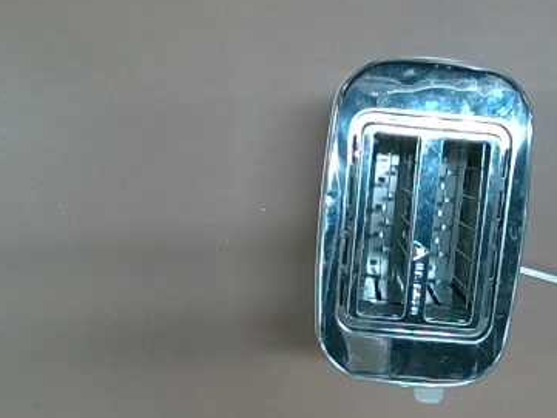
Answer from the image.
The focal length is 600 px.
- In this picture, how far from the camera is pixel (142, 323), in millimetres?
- About 660 millimetres.
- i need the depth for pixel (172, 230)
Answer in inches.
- About 25.4 inches.
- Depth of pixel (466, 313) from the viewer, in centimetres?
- About 44.8 centimetres.
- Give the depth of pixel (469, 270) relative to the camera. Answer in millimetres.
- About 450 millimetres.
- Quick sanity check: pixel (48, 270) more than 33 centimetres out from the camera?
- Yep.
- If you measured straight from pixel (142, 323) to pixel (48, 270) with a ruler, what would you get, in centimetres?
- About 11.2 centimetres.
